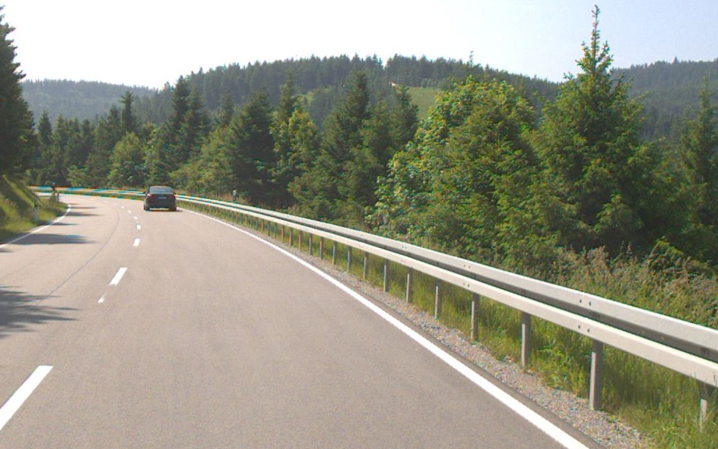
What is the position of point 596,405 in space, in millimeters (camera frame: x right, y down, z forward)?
(1802, 1315, 9220)

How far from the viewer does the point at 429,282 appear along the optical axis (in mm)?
16482

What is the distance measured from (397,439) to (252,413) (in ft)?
3.83

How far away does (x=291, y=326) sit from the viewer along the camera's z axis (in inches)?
515

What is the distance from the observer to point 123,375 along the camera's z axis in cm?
947

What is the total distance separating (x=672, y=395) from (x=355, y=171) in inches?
1866

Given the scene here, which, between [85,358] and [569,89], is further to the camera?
[569,89]

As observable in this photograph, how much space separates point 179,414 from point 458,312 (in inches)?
271

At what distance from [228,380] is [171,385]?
0.53 m

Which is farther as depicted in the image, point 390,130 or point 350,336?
point 390,130

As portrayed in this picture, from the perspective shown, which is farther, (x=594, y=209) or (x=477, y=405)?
(x=594, y=209)

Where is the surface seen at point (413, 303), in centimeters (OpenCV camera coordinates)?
(76, 107, 1696)

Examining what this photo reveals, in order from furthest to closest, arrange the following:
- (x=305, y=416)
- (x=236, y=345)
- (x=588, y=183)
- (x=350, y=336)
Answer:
(x=588, y=183)
(x=350, y=336)
(x=236, y=345)
(x=305, y=416)

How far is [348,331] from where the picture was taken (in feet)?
41.9

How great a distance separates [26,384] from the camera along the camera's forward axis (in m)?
8.99

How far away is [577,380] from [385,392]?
6.17ft

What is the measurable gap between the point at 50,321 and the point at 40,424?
5.84 m

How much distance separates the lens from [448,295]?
14.9m

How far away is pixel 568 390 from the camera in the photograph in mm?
9937

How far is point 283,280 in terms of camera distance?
19451mm

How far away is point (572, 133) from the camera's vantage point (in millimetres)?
27049

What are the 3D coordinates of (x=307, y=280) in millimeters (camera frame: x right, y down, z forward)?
(-863, 896, 19493)

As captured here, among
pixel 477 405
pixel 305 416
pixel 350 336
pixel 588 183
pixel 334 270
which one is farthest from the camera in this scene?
pixel 588 183
